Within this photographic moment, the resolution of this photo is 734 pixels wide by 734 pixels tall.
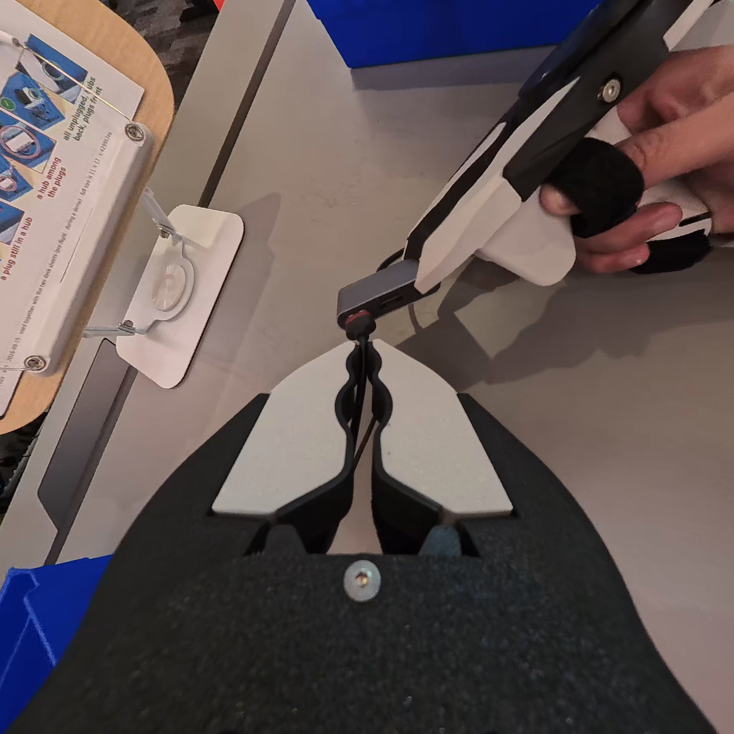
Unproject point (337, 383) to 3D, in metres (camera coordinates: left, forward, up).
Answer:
(0.009, 0.099, -0.005)

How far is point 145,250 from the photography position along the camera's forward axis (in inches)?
17.71

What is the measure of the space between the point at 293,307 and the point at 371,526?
8.35 inches

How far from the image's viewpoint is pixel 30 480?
475mm

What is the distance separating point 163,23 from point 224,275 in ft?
11.444

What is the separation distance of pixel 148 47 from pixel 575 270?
1.210 feet

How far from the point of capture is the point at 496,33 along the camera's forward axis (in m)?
0.248

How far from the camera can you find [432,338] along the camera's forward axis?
0.242 metres

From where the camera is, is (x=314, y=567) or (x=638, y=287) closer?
(x=314, y=567)

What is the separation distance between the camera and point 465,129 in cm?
26.2

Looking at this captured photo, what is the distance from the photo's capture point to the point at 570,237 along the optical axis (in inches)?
5.45

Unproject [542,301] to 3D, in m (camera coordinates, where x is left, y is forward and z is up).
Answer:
(-0.121, 0.213, 0.045)

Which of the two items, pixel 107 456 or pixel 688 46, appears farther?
pixel 107 456

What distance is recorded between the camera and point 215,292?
0.361 meters

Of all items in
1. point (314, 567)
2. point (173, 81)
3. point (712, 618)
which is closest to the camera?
point (314, 567)

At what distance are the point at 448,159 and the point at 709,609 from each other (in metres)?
0.335

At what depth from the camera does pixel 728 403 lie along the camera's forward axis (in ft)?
0.540
